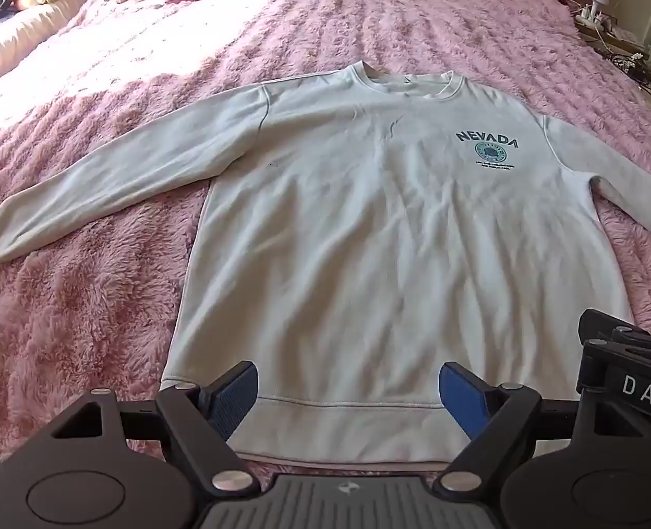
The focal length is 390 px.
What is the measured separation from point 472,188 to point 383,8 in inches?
32.10

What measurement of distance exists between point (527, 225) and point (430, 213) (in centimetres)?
12.1

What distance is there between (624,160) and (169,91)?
791mm

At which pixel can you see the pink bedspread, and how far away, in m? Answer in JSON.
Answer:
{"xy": [84, 318], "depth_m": 0.336}

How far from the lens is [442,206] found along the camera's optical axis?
16.73 inches

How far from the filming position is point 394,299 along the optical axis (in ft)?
1.165

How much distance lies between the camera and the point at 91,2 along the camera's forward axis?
1048mm

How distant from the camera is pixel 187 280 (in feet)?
1.178

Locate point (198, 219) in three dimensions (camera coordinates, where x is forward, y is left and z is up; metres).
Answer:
(0.407, 0.139, 0.049)

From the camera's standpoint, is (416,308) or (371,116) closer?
(416,308)

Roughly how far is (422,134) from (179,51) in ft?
1.919

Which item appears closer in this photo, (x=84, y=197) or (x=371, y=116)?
(x=84, y=197)

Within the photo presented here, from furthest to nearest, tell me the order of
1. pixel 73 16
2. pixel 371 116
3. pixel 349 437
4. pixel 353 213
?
1. pixel 73 16
2. pixel 371 116
3. pixel 353 213
4. pixel 349 437

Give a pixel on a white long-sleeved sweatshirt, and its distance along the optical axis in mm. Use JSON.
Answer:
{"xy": [387, 240], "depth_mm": 396}

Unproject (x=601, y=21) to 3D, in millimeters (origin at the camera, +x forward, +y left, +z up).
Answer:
(1085, -1142, 1053)

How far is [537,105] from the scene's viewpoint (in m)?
0.596

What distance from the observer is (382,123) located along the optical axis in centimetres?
52.6

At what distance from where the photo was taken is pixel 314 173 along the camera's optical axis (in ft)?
1.497

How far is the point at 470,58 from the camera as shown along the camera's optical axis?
27.60 inches
